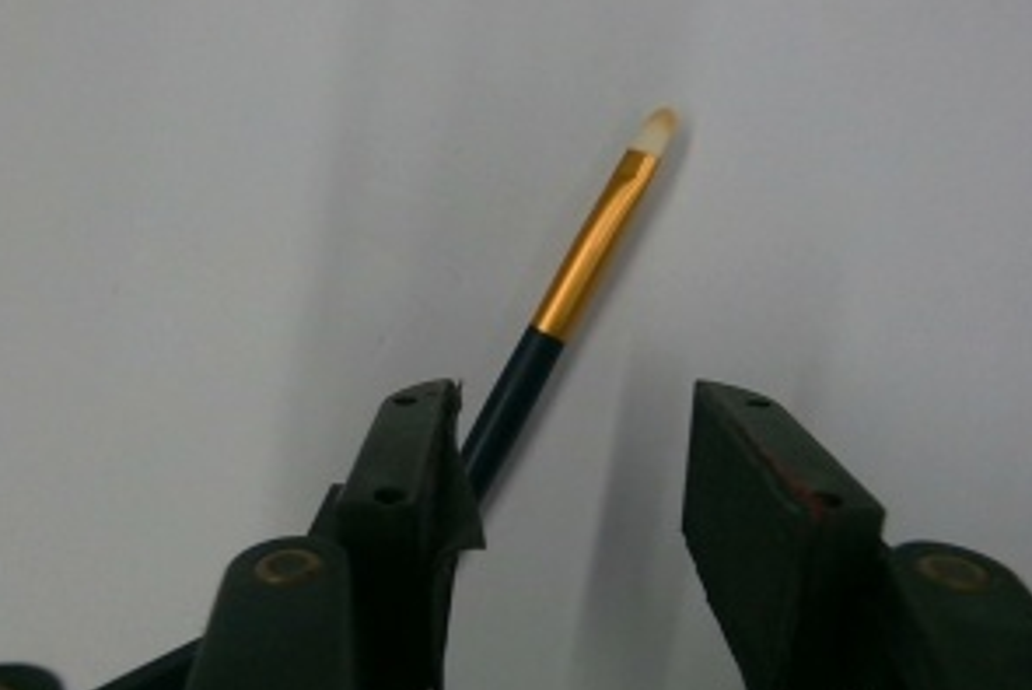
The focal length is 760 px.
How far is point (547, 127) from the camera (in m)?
0.141
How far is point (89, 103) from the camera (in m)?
0.168
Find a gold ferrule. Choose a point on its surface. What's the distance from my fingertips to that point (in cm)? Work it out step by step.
Where the fingertips would meet: at (566, 457), depth ~ 11.4 cm
Gold ferrule: at (575, 285), depth ~ 13.7 cm
Forward = object depth - fingertip depth = 13.7 - 11.4 = 2.3 cm
Right of the fingertips ~ 0.4 cm
Down from the fingertips ~ -2.9 cm
Distance = sqrt(forward**2 + right**2 + down**2) = sqrt(2.3**2 + 0.4**2 + (-2.9)**2) = 3.7 cm
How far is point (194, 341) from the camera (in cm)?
16.3
